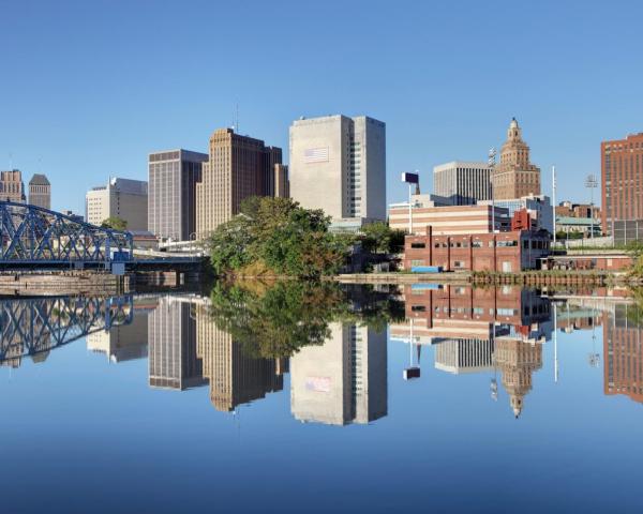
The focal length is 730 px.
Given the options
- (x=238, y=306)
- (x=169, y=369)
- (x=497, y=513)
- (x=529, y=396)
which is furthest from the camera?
(x=238, y=306)

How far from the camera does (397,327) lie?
4503cm

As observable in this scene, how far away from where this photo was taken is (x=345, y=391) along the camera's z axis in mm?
24016

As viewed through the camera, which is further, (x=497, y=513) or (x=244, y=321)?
(x=244, y=321)

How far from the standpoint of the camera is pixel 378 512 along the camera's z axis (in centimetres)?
1298

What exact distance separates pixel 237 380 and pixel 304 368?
11.2ft

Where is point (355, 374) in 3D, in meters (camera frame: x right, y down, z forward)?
(1.27, 4.43, 27.58)

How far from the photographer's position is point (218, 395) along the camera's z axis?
78.0ft

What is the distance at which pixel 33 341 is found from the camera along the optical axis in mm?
41031

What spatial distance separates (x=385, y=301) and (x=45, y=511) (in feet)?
189

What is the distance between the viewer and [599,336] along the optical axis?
3956 cm

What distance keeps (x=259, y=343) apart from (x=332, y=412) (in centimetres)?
1524

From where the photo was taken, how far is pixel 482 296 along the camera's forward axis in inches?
3034

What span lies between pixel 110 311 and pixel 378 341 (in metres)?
36.0

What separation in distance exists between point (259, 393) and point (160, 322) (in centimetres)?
2974

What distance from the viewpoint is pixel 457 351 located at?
34.2m

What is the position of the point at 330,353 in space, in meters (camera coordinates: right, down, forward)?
(0.40, 4.29, 32.31)

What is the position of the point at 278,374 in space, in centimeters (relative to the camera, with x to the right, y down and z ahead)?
(-162, 439, 2733)

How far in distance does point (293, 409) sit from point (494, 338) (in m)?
20.3

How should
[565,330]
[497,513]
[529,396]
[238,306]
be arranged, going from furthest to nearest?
[238,306] > [565,330] > [529,396] > [497,513]

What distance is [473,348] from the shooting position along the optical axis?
34.9 meters

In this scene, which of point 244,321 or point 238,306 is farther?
point 238,306

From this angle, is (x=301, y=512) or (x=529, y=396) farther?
(x=529, y=396)
